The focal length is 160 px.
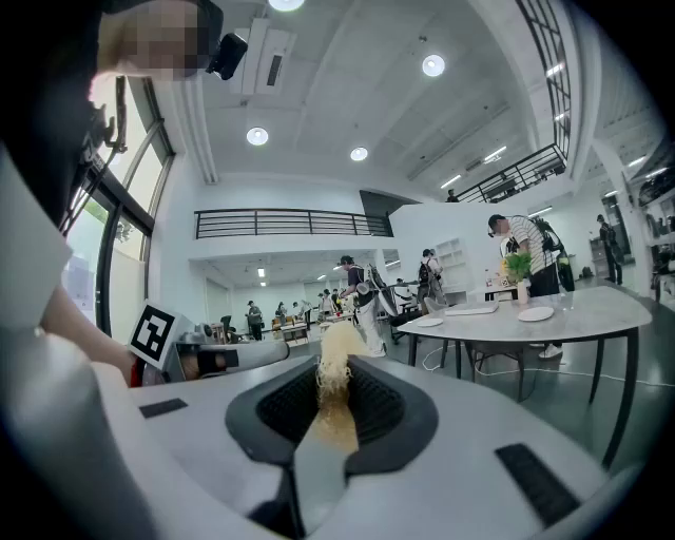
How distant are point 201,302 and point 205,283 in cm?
56.3

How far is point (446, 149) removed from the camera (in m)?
4.220

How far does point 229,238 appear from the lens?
10.792ft

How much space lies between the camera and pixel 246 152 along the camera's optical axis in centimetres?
355.2

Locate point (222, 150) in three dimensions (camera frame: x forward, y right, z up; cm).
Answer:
(307.8, -309.5, 336.7)

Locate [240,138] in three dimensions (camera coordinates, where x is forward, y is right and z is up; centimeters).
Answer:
(298.6, -247.0, 351.9)

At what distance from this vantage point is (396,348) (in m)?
2.472

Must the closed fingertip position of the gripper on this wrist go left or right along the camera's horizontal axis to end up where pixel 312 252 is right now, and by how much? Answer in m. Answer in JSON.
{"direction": "left", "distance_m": 0.648}

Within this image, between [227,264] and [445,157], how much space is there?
27.955 ft

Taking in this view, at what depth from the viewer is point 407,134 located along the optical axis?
13.012 ft

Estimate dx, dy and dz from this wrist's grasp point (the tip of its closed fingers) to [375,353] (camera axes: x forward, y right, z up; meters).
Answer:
(2.108, 0.596, -1.134)

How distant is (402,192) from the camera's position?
19.882ft

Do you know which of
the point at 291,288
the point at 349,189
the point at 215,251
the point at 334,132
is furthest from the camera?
the point at 291,288

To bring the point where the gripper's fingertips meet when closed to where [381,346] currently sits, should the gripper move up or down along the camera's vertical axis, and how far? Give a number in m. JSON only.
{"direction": "down", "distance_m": 1.001}

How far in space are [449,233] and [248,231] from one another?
16.896 feet

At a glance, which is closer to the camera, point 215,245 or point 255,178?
point 215,245

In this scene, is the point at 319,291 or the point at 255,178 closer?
the point at 255,178

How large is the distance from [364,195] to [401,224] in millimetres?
1745

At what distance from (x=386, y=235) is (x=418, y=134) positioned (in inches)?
146.33

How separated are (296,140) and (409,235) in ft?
14.681

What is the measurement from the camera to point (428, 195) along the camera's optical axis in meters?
6.799

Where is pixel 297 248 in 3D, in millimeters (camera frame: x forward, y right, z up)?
(3970, -991, 676)

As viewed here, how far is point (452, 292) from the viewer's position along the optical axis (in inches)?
136.59

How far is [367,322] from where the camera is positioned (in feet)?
7.426

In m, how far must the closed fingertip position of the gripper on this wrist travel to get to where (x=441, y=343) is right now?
2.777

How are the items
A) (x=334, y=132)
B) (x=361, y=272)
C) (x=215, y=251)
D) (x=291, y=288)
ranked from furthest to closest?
1. (x=291, y=288)
2. (x=334, y=132)
3. (x=215, y=251)
4. (x=361, y=272)
